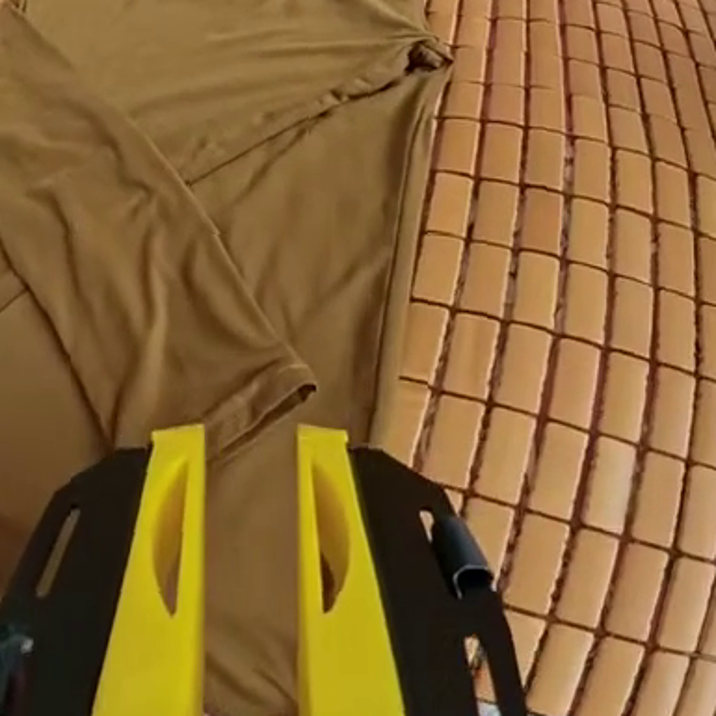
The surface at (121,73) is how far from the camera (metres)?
Around 0.351 metres
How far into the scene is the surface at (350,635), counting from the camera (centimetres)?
Around 6.8 centimetres
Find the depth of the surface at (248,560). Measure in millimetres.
Around 213 millimetres
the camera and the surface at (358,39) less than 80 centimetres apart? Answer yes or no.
Yes
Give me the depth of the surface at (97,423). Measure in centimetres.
Around 24.2 centimetres
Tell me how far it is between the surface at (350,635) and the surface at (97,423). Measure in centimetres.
Around 21.8 centimetres
